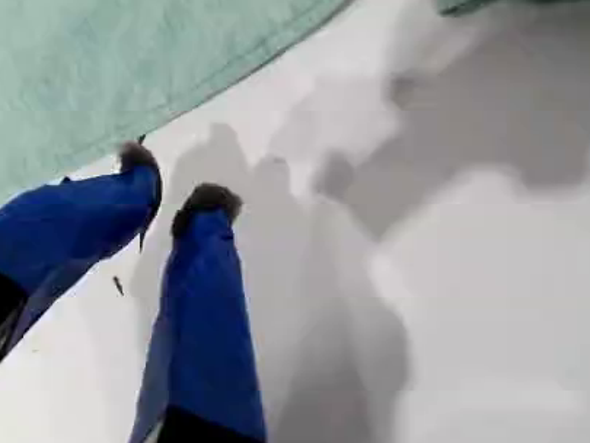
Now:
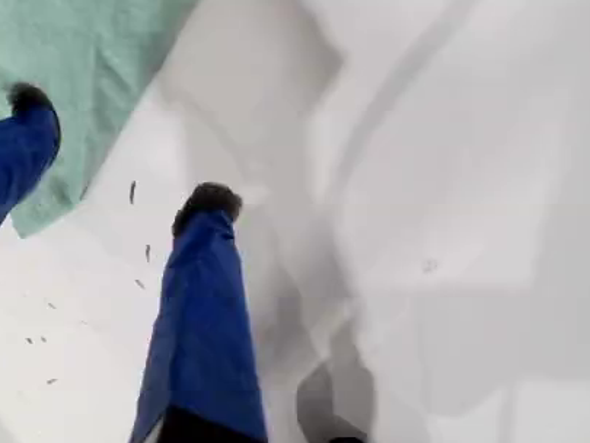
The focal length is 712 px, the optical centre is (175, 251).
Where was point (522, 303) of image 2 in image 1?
out of view
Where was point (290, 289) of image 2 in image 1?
[345, 368]
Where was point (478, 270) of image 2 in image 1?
out of view
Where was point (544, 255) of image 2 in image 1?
out of view
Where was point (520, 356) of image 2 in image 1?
out of view
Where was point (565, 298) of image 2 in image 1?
out of view
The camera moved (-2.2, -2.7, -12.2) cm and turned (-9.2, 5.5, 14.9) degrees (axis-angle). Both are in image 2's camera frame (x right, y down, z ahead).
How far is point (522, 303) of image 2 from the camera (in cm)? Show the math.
In image 1: out of view, so can't triangulate
Depth ≈ 29.0 cm
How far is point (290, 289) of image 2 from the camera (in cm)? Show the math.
In image 1: (345, 368)
Lens distortion: small
Corrected for the turn = (345, 368) rotated by (9.2, -5.5, -14.9) degrees = (283, 215)
Shift in y = 215 - 289 = -74 px
Pixels from centre = 215 - 251 = -36 px
Depth = (focal length × move down - pixels from centre × move ahead) / shift = (712 × (-2.7) - (-36) × (-12.2)) / (-74) = (-1922.4 - 439.2) / (-74) = -2361.6 / (-74) = 31.9 cm
